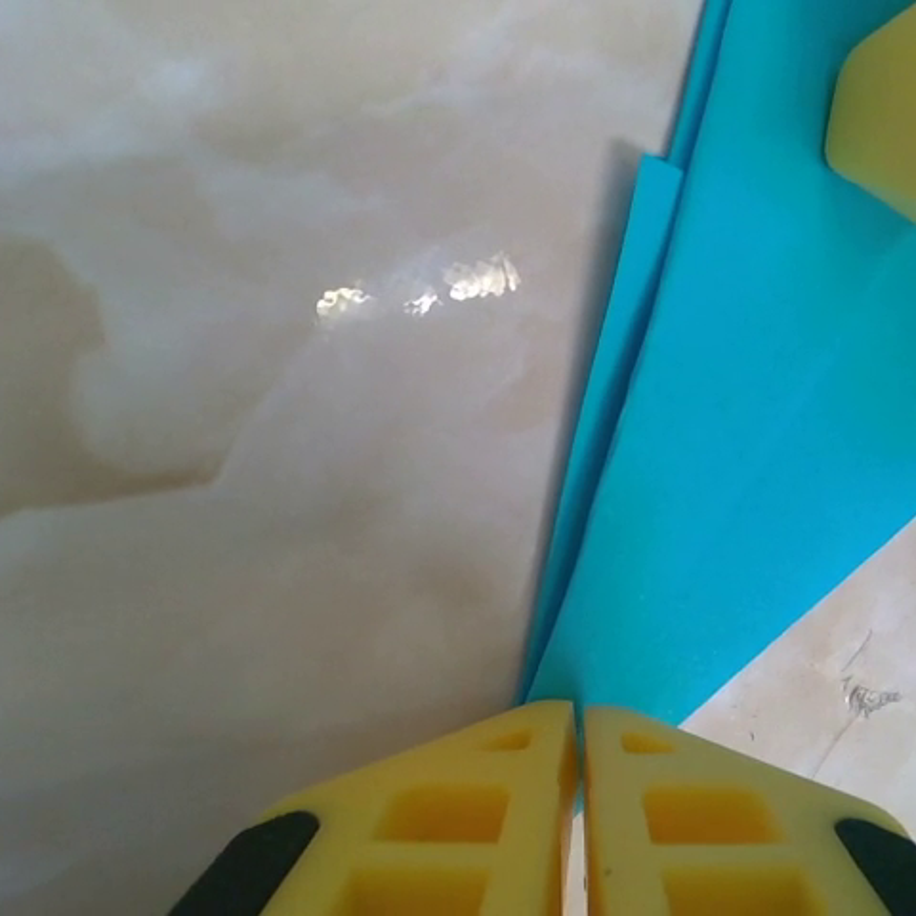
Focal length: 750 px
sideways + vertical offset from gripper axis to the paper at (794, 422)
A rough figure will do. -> 3cm right and 3cm up
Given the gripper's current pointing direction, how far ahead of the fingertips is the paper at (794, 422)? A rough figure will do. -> about 3cm
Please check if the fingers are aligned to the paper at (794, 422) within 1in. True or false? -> false
